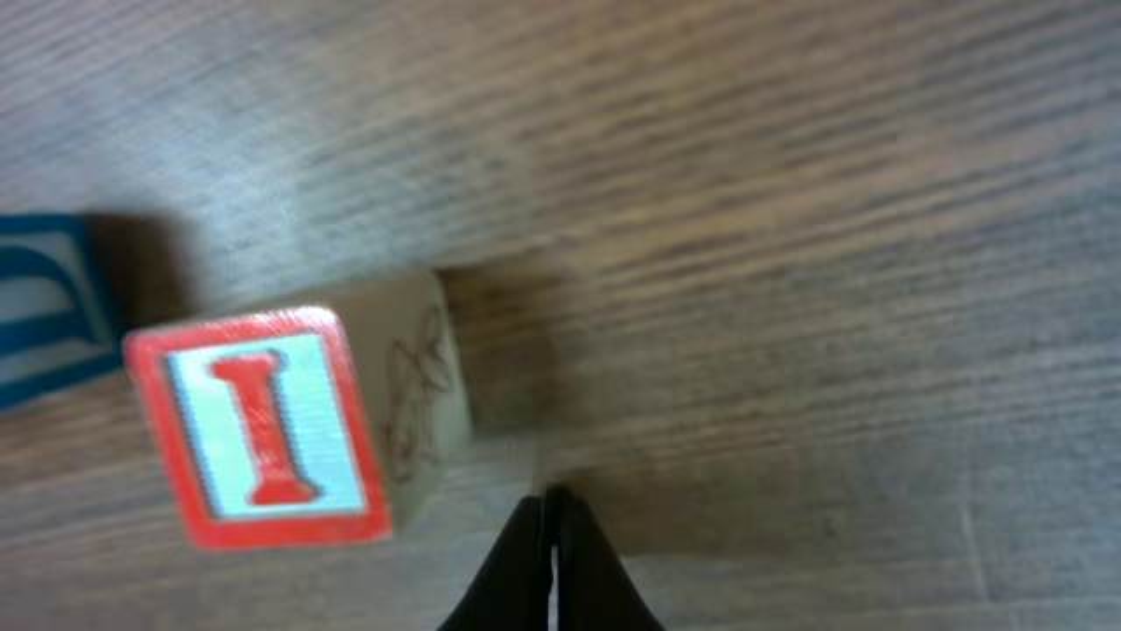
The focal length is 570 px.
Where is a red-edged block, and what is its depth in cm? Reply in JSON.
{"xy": [247, 382], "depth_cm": 6.4}
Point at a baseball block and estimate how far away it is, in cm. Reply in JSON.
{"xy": [60, 332], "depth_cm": 9.3}
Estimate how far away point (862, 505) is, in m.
0.087
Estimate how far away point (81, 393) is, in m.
0.110
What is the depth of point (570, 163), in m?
0.085
